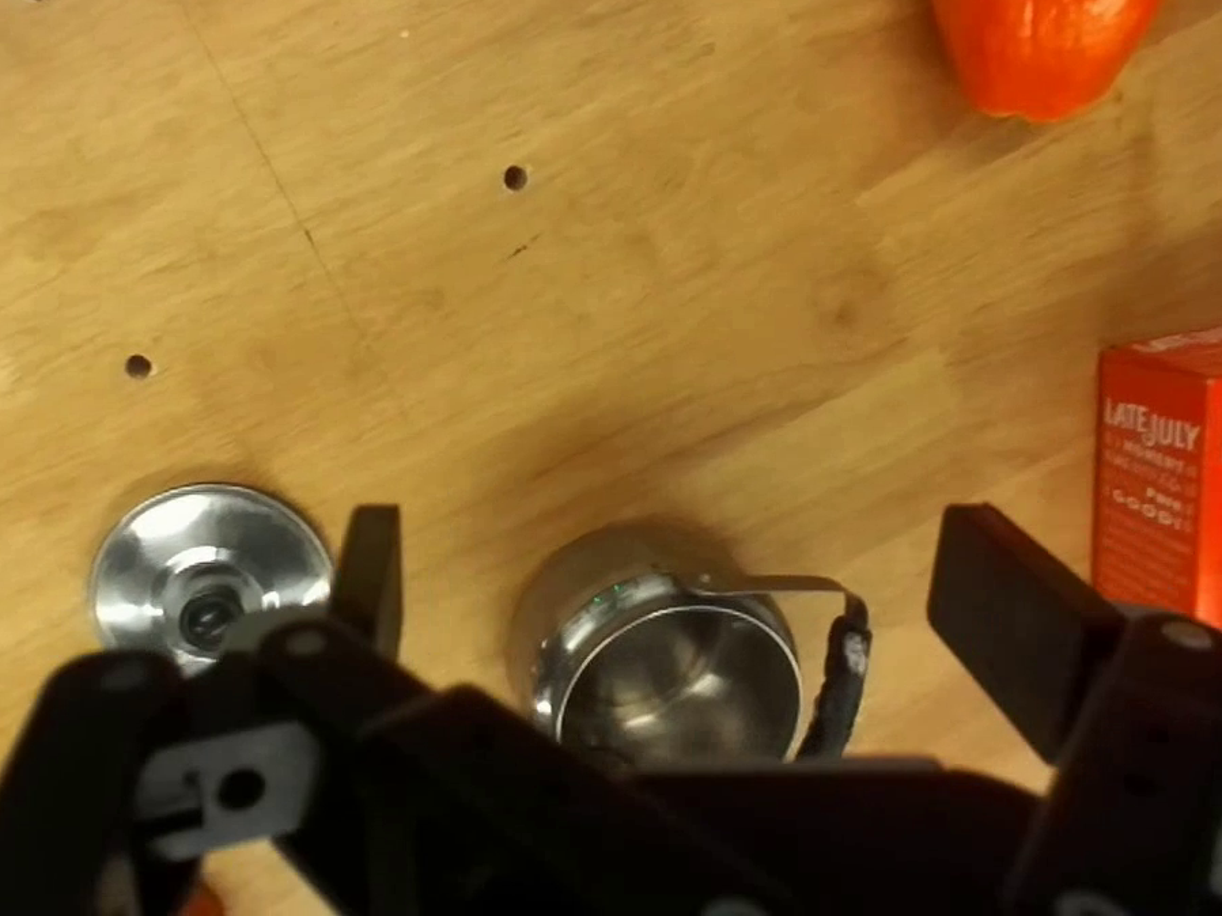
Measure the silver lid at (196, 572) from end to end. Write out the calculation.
True span ~ 9.2 cm
Edge pixels: (96, 629), (299, 515)
Span in pixels = sqrt((299 - 96)**2 + (629 - 515)**2) = 233 px
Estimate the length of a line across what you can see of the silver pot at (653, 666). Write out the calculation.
True span ~ 13.8 cm
Edge pixels: (519, 602), (852, 717)
Span in pixels = sqrt((852 - 519)**2 + (717 - 602)**2) = 352 px
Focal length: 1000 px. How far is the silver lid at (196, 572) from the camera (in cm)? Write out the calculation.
Distance = focal length * true span / span in pixels = 1000 * 9.2 / 233 = 39.5 cm
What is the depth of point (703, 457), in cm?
42.6
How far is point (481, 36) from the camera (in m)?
0.361
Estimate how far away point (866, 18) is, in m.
0.383
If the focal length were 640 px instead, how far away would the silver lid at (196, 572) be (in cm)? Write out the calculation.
Distance = focal length * true span / span in pixels = 640 * 9.2 / 233 = 25.3 cm
